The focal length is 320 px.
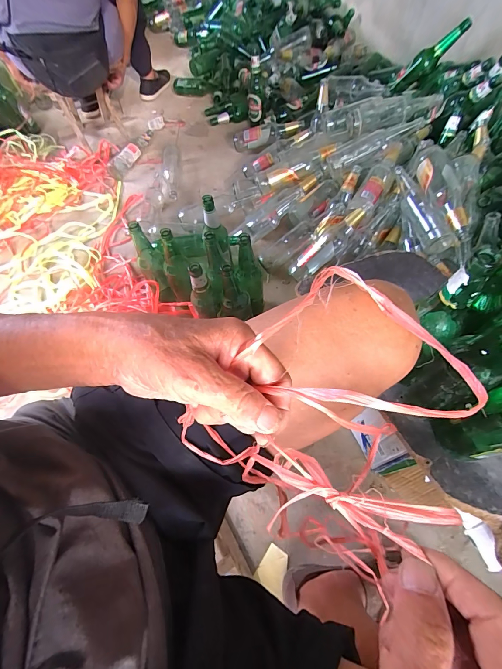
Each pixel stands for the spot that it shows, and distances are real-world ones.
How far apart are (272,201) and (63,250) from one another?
2.355 ft

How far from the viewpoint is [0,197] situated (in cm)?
119.2

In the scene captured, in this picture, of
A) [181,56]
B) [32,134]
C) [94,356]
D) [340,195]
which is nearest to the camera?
[94,356]

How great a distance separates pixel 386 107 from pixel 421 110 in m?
0.110

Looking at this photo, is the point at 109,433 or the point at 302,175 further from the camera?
the point at 302,175

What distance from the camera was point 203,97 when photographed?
64.85 inches

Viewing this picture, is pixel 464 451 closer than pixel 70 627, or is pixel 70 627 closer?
pixel 70 627

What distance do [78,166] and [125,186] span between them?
0.211 m

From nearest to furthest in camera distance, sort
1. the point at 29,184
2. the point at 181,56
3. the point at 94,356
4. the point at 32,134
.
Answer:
the point at 94,356, the point at 29,184, the point at 32,134, the point at 181,56

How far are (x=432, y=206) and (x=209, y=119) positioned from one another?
3.803 feet

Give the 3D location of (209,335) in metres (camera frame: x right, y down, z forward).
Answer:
(-0.027, 0.001, 0.213)

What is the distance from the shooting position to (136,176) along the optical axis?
4.269 ft

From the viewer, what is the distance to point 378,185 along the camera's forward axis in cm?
89.5

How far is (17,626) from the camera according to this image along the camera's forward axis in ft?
0.625

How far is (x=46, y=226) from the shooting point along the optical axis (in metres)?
1.171

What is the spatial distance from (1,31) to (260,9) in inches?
47.88

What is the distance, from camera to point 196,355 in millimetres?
201

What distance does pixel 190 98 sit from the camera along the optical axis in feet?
5.501

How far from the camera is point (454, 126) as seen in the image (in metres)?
0.987

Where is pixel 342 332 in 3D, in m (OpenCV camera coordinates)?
(0.083, -0.002, 0.290)

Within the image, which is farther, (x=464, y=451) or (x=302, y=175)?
(x=302, y=175)

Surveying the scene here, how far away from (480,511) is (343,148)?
3.192 feet

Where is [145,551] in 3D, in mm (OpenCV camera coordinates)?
(-85, 175, 261)
